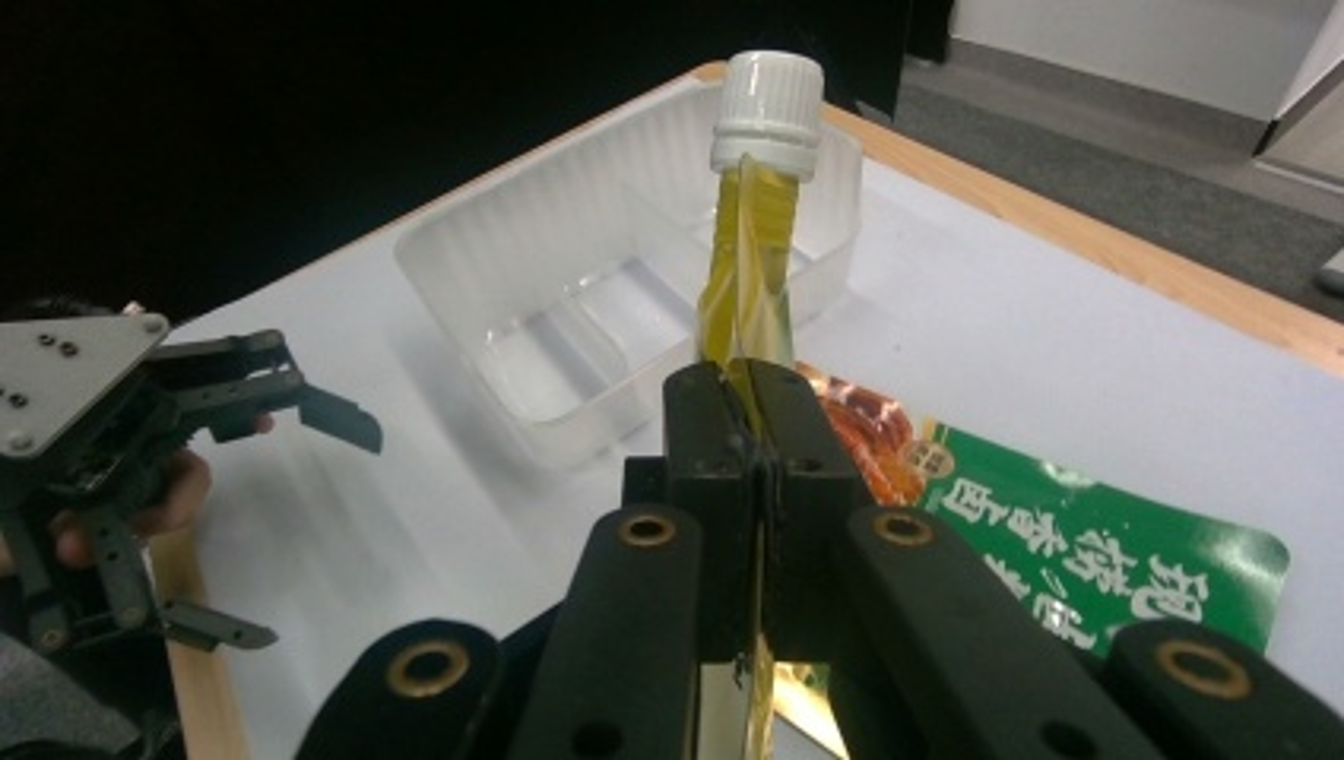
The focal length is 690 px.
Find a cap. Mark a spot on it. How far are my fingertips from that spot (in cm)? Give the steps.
Where the fingertips would meet: pixel (724, 432), depth ≈ 11.2 cm
Cap: pixel (768, 128), depth ≈ 13.5 cm
Forward = object depth - fingertip depth = 13.5 - 11.2 = 2.3 cm
Right of the fingertips ≈ 1.1 cm
Down from the fingertips ≈ -5.8 cm
Straight-line distance = √(forward² + right² + down²) = √(2.3² + 1.1² + (-5.8)²) = 6.3 cm
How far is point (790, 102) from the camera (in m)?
0.14
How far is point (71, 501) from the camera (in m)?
0.25
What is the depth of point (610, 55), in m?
1.46
